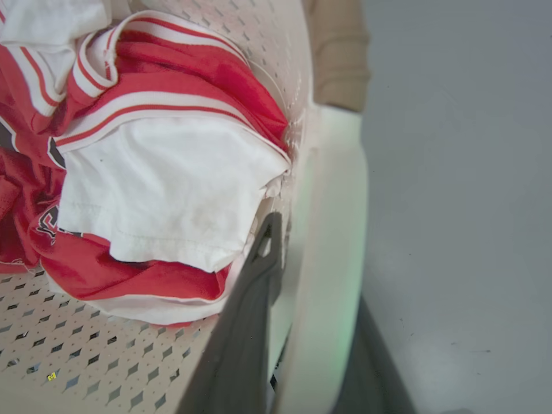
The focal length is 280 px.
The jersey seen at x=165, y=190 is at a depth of seven inches.
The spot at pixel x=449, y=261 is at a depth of twelve inches.
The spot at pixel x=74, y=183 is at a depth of seven inches.
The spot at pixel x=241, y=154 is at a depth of six inches.
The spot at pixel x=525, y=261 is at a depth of eleven inches.
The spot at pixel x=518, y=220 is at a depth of eleven inches.
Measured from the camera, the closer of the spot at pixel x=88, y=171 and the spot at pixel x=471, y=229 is the spot at pixel x=88, y=171.
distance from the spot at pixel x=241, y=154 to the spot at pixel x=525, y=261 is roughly twelve inches
